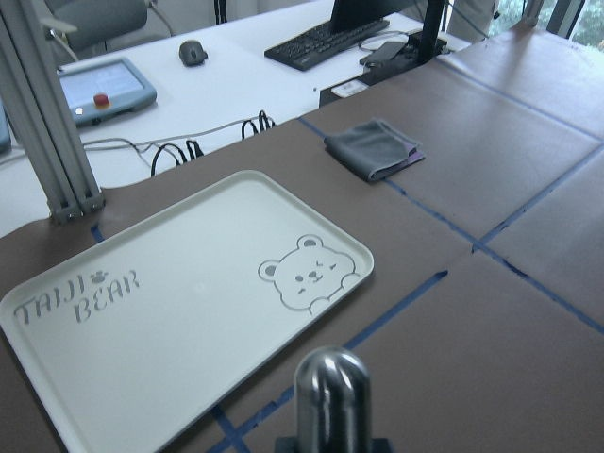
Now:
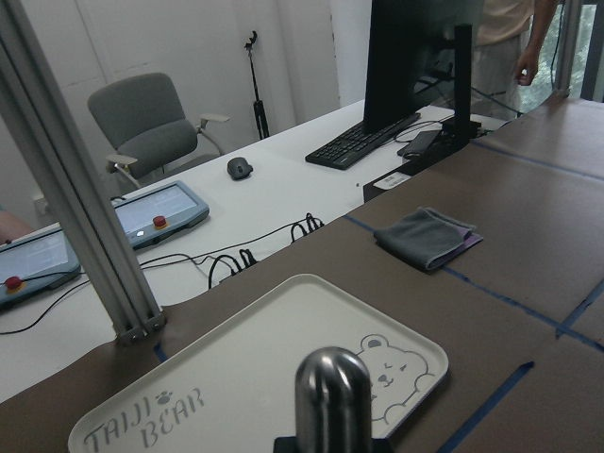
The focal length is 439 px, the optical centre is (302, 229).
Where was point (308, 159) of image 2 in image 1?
[267, 53]
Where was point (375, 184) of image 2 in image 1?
[332, 90]
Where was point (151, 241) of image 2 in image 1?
[90, 121]
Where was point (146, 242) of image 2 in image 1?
[85, 121]
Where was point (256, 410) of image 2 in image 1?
[191, 292]
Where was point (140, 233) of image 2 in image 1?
[78, 111]
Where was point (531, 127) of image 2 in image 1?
[494, 53]
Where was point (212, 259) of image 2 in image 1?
[157, 147]
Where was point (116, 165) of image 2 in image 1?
[52, 32]
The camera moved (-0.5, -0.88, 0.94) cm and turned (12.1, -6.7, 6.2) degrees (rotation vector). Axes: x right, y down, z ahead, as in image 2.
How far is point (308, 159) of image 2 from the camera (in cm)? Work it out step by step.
In image 1: (267, 53)
Lens distortion: small
Corrected for the turn = (267, 53) rotated by (-12.1, 6.7, -6.2) degrees = (306, 156)
Parallax in y = 156 - 159 = -3 px, too small to triangulate
Depth ≈ 129.7 cm
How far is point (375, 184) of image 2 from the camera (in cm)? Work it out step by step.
In image 1: (332, 90)
Lens distortion: small
Corrected for the turn = (332, 90) rotated by (-12.1, 6.7, -6.2) degrees = (372, 181)
Parallax in x = 372 - 375 = -3 px, too small to triangulate
Depth ≈ 97.8 cm
